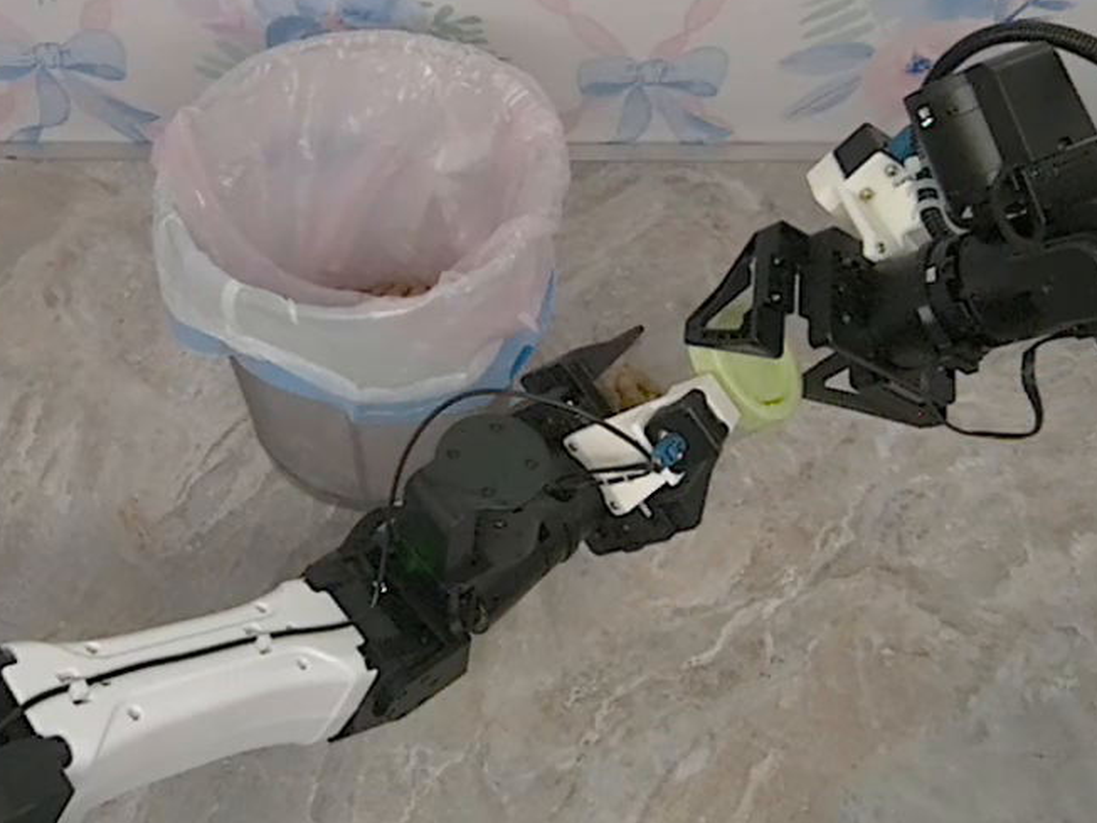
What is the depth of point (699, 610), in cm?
93.9
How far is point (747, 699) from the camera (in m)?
0.899
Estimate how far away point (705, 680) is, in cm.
90.4
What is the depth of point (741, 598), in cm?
94.7
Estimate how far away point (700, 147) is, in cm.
127.7
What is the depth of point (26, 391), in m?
1.062
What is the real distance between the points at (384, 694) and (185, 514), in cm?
42.0
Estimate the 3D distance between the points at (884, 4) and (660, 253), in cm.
30.2
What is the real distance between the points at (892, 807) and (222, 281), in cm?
57.0
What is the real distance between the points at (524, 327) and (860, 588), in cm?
34.9
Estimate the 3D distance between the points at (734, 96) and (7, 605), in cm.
79.2
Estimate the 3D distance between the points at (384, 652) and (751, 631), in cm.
41.7
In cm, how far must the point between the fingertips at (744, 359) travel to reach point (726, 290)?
6.7
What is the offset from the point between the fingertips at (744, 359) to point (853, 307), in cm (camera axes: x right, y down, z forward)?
3.5, -3.1, -9.2
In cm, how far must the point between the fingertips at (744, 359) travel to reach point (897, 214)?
11.8
